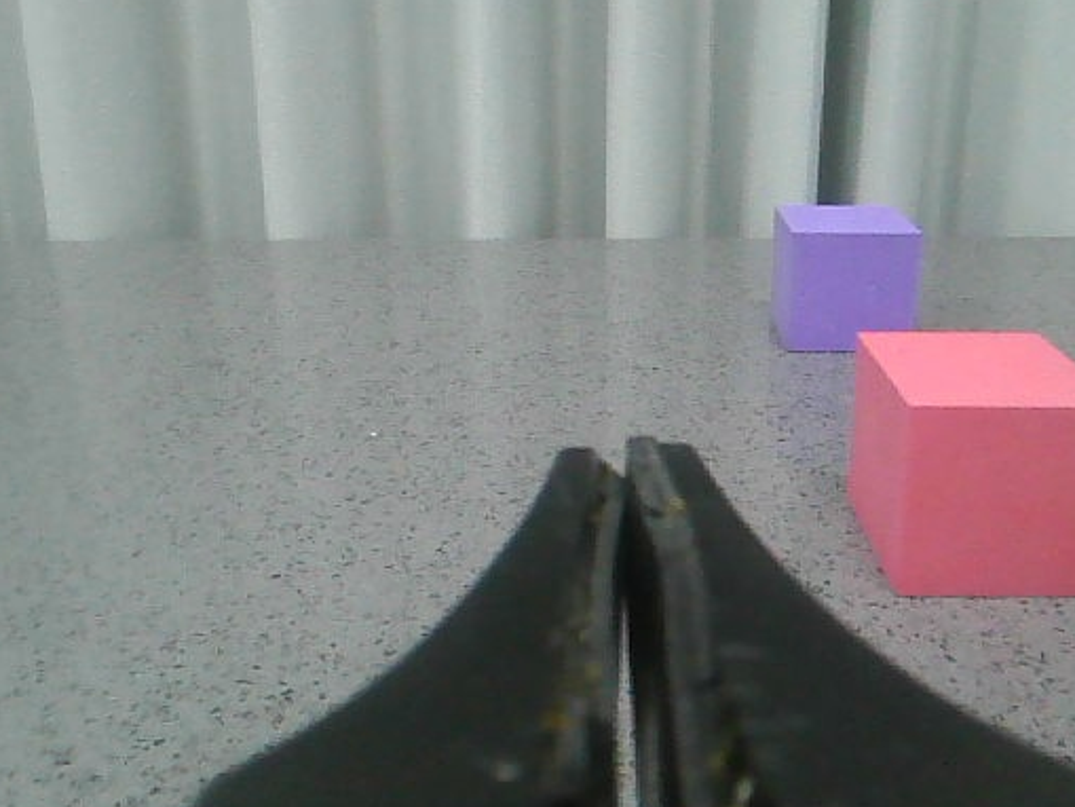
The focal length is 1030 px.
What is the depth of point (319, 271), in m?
0.626
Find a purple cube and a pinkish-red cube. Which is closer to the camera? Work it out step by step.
Purple cube: at (845, 275), depth ≈ 48.4 cm
Pinkish-red cube: at (983, 461), depth ≈ 29.0 cm
Compare the depths: 29.0 < 48.4
Closer: pinkish-red cube
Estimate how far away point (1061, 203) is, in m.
0.735
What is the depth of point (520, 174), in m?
0.715
